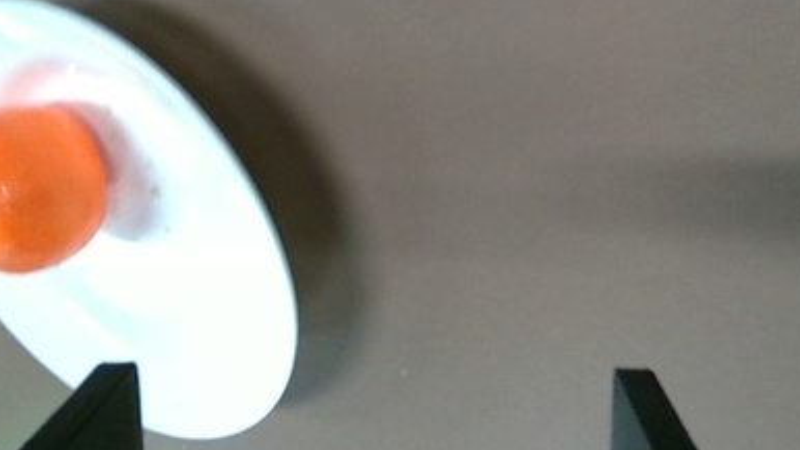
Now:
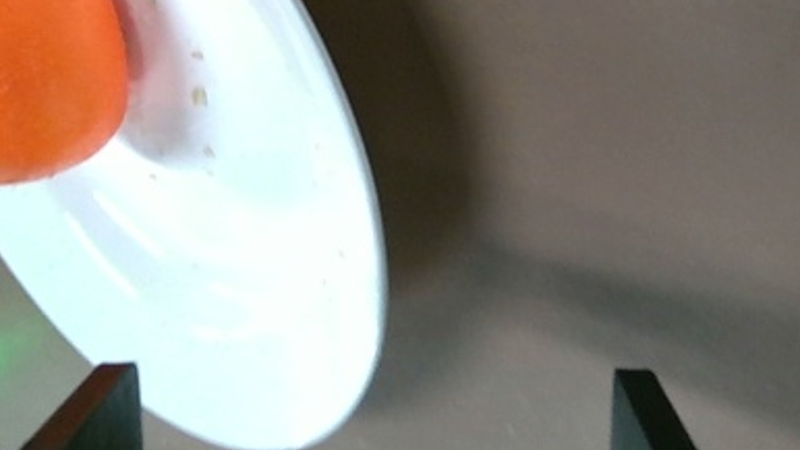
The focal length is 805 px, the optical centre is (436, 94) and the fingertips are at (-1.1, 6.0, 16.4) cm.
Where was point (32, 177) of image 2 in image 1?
[48, 264]
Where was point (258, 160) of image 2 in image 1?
[199, 224]
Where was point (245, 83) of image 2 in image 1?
[184, 175]
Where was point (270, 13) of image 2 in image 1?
[191, 124]
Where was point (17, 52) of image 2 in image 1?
[33, 178]
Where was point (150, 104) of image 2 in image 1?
[122, 203]
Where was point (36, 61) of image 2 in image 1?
[45, 183]
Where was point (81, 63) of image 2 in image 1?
[74, 180]
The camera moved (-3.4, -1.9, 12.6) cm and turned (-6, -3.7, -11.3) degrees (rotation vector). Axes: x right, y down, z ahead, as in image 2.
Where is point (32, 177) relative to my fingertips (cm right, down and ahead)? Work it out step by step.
Match in image 1: (48, 264)
Lens distortion: small
With the camera's turn undone = (48, 264) rotated by (6, 3.7, 11.3) degrees = (98, 104)
Disparity in y = 104 - 177 = -73 px
Pixels from centre = 104 - 94 = 10 px
Depth = (focal length * move down - pixels from centre * move ahead) / disparity = (805 * (-1.9) - 10 * 12.6) / (-73) = (-1529.5 - 126) / (-73) = -1655.5 / (-73) = 22.7 cm
Right of the camera = (x - centre x) * depth / focal length = (32 - 436) * 22.7 / 805 = -11.4 cm
Down from the camera = (y - centre y) * depth / focal length = (177 - 94) * 22.7 / 805 = 2.3 cm
From the fingertips = (right, down, depth) - fingertips = (-11.4, 2.3, 22.7) - (-1.1, 6.0, 16.4) = (-10.3, -3.7, 6.3) cm
Between the fingers? no
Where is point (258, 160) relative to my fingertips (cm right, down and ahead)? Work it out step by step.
Match in image 1: (199, 224)
Lens distortion: small
With the camera's turn undone = (199, 224) rotated by (6, 3.7, 11.3) degrees = (244, 95)
Disparity in y = 95 - 160 = -65 px
Pixels from centre = 95 - 94 = 1 px
Depth = (focal length * move down - pixels from centre * move ahead) / disparity = (805 * (-1.9) - 1 * 12.6) / (-65) = (-1529.5 - 12.6) / (-65) = -1542.1 / (-65) = 23.7 cm
Right of the camera = (x - centre x) * depth / focal length = (258 - 436) * 23.7 / 805 = -5.2 cm
Down from the camera = (y - centre y) * depth / focal length = (160 - 94) * 23.7 / 805 = 1.9 cm
From the fingertips = (right, down, depth) - fingertips = (-5.2, 1.9, 23.7) - (-1.1, 6.0, 16.4) = (-4.1, -4.1, 7.3) cm
Between the fingers? no
